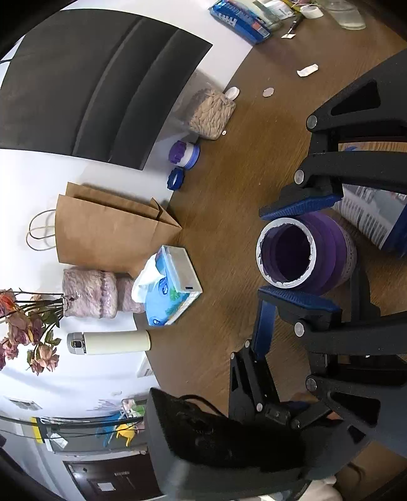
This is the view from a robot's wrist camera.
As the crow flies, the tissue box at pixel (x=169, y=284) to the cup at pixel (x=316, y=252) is 0.257 m.
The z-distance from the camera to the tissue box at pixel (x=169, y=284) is 0.308 m.
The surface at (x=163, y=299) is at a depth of 0.318 m.
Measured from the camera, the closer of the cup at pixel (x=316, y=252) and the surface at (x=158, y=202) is the cup at pixel (x=316, y=252).
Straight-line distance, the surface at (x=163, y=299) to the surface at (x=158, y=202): 0.248 m.
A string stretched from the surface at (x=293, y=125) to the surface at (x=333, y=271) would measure 0.220 m.
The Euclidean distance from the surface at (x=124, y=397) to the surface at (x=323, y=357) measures 1.865 m.
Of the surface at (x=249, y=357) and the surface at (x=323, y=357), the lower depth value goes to the surface at (x=323, y=357).
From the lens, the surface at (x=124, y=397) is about 1.214 m away.
